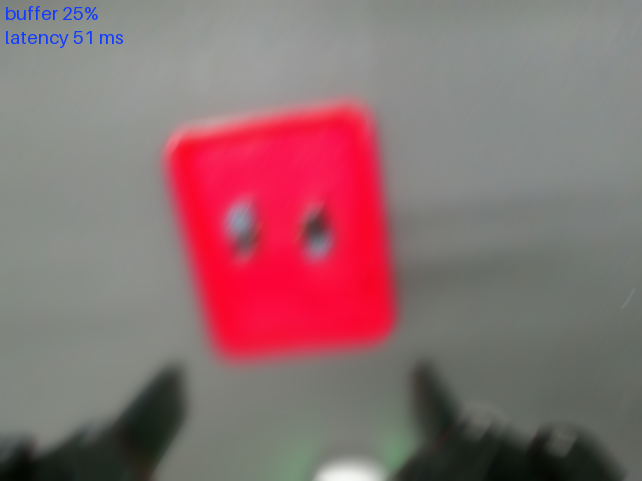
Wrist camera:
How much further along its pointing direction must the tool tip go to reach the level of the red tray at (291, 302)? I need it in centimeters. 41.0 cm.
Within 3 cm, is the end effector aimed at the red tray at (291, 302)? No.
